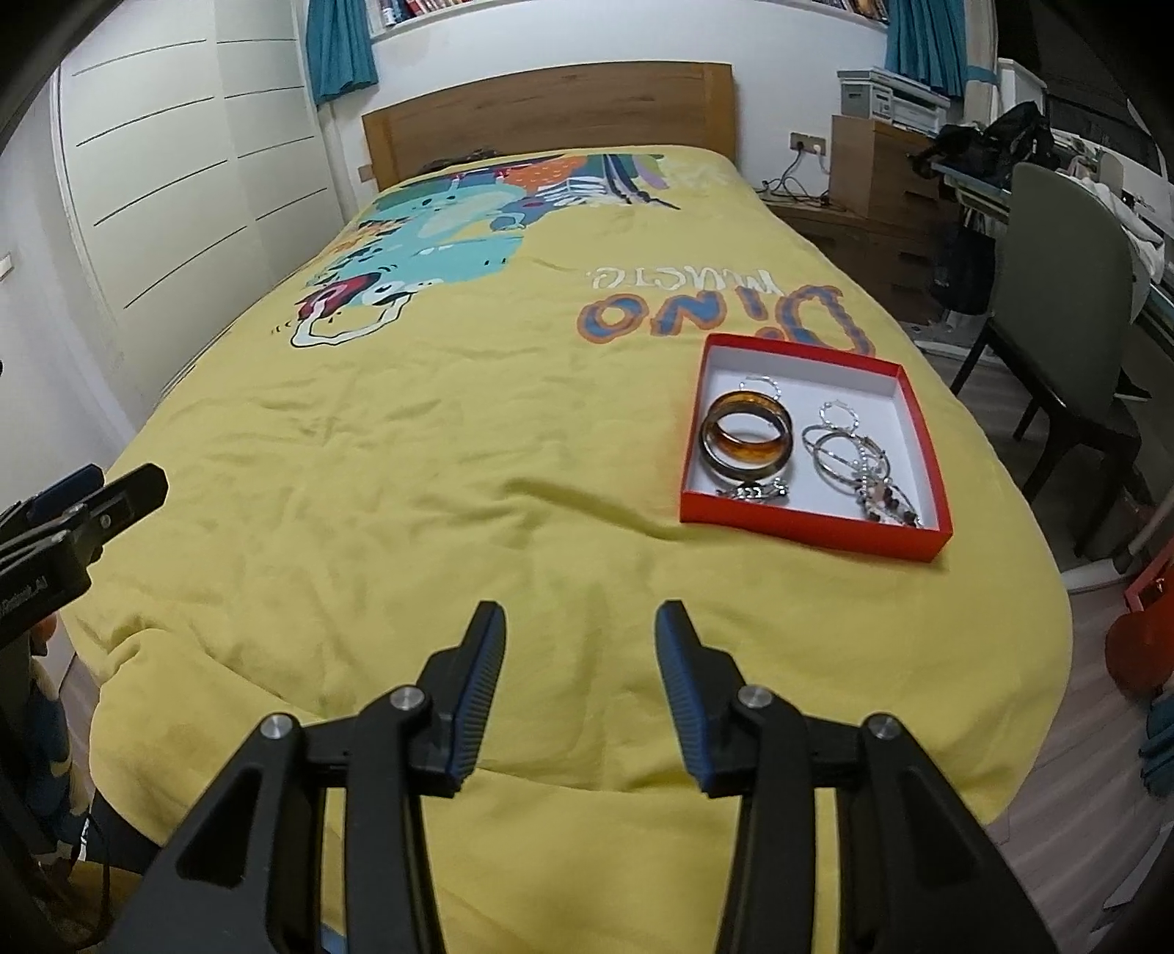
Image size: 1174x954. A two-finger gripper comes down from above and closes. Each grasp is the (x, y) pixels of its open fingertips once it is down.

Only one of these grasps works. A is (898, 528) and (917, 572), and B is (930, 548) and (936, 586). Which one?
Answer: A

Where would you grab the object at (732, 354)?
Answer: [[905, 498], [957, 543]]

